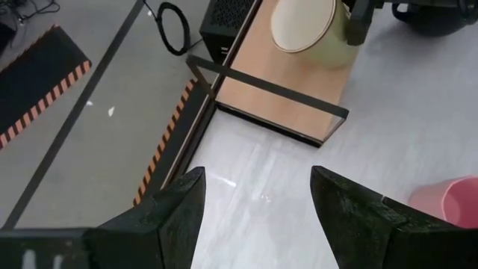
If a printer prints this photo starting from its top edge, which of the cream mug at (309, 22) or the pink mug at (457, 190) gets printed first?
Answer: the cream mug
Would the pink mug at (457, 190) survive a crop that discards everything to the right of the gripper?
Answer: no
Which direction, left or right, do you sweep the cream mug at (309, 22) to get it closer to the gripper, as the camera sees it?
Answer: left
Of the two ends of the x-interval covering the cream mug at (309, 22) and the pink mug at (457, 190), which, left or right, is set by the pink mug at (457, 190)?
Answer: right
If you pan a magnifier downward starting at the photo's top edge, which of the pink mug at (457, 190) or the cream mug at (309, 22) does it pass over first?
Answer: the cream mug
